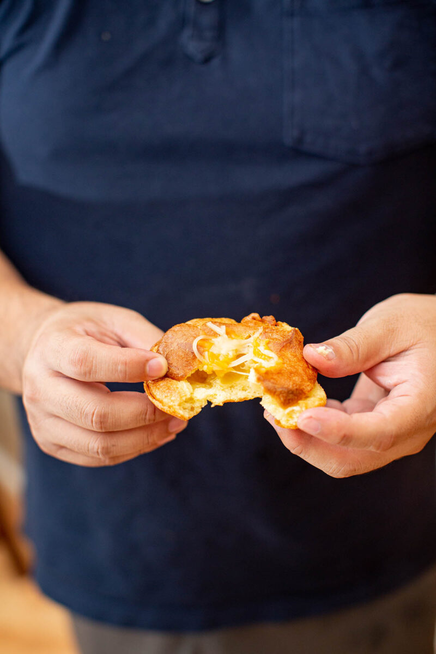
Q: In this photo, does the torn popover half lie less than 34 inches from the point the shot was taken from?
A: yep
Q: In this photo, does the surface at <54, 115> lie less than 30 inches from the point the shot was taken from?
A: yep
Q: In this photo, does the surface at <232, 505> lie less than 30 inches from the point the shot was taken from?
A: yep
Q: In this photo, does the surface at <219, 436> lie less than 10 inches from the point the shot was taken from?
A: nope
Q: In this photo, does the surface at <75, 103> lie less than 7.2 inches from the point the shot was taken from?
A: nope
